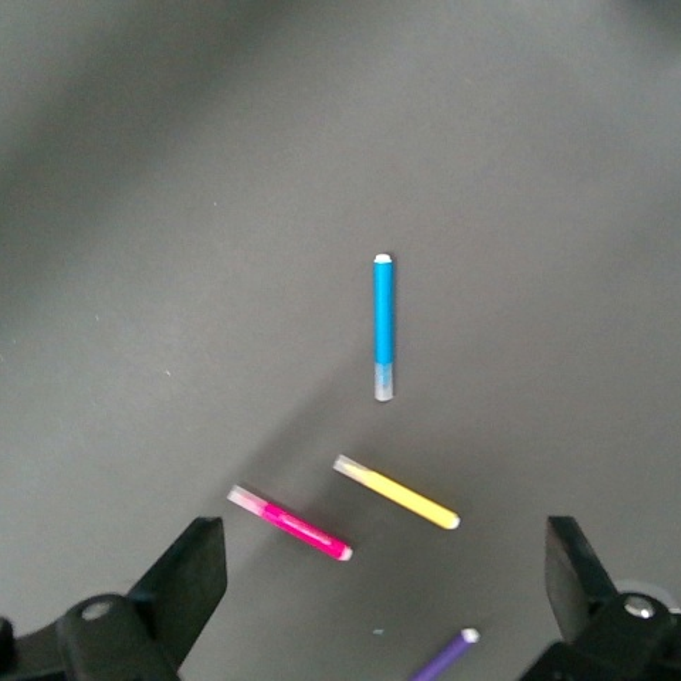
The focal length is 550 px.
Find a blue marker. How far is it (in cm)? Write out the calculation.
Pixel: (383, 268)
Edge pixels: (383, 254), (383, 400)
Span in the image = 400 − 254 = 146 px
Physical span ≈ 13.5 cm
Depth = focal length × physical span / span in the image = 550 × 13.5 / 146 = 50.9 cm
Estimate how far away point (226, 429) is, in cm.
53.2
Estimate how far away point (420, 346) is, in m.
0.507
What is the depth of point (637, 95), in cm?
45.3
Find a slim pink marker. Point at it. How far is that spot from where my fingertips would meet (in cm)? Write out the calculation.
Where the fingertips would meet: at (375, 542), depth ≈ 16.4 cm
Slim pink marker: at (273, 514), depth ≈ 53.7 cm
Ahead = object depth − fingertip depth = 53.7 − 16.4 = 37.3 cm
Right of the fingertips ≈ -12.5 cm
Down from the fingertips ≈ 10.9 cm
Distance = √(ahead² + right² + down²) = √(37.3² + (-12.5)² + 10.9²) = 40.8 cm
